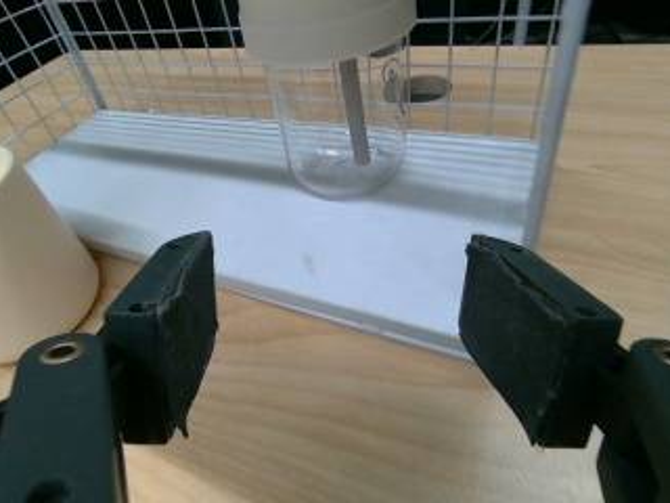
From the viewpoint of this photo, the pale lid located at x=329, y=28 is 0.19m away.
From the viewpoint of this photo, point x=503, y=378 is 0.09m away.
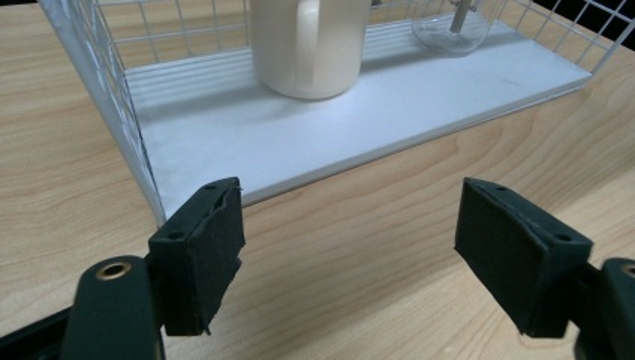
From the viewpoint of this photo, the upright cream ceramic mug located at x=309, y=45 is 0.18m away.
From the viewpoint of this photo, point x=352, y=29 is 0.21m away.
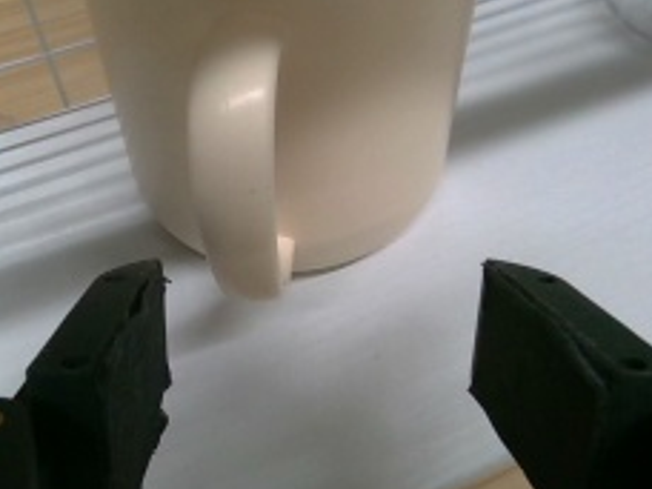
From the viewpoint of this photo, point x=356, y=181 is 0.14m away.
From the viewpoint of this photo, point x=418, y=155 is 0.15m away.
